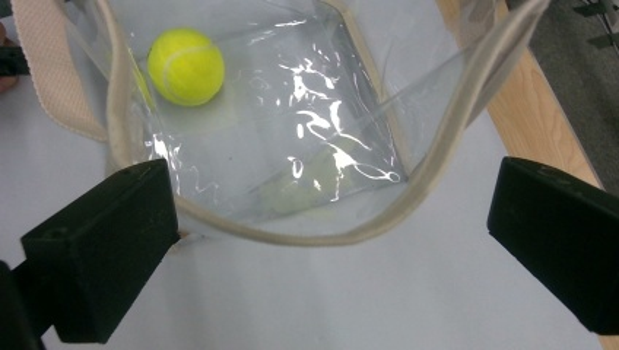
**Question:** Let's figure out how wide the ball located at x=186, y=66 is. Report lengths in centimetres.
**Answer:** 6.5 cm.

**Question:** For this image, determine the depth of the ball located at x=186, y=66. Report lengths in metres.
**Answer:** 0.272 m.

